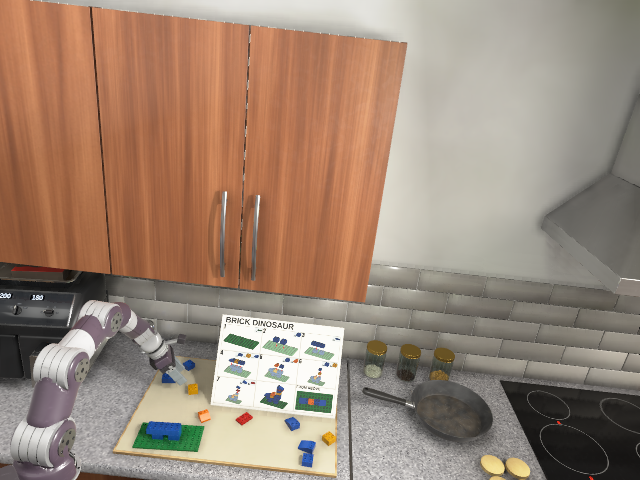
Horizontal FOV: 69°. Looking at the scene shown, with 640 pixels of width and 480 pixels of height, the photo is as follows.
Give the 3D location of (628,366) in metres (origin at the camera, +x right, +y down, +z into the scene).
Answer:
(1.232, 0.505, 1.855)

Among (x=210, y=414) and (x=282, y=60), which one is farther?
(x=210, y=414)

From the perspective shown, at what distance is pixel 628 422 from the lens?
5.609ft

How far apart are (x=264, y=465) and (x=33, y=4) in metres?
1.383

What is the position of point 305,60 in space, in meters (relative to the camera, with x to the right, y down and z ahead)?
(-0.037, -0.459, 1.187)

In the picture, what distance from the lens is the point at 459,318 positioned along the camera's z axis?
70.87 inches

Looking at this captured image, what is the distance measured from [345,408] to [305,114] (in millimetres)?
1014

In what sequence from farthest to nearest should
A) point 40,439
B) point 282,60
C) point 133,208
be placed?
point 133,208 > point 282,60 > point 40,439

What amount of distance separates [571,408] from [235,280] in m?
1.347

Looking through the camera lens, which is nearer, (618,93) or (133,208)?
(133,208)

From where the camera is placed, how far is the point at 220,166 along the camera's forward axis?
4.272 feet

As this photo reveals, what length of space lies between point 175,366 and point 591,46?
164.5 centimetres

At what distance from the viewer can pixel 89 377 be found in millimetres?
1639

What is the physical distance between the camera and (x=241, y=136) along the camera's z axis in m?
1.268

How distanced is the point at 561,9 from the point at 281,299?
1.330 m

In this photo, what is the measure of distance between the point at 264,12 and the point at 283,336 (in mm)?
1041

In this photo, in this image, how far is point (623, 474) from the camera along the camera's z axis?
148.2 cm

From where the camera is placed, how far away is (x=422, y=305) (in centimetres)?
178.4

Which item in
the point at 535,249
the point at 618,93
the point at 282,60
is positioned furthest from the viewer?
the point at 535,249

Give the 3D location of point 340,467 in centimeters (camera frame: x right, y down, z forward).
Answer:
(6.2, 68.6, 140.0)

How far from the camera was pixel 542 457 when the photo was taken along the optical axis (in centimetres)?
151.2

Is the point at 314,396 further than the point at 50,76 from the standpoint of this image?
Yes

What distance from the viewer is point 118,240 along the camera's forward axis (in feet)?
4.601
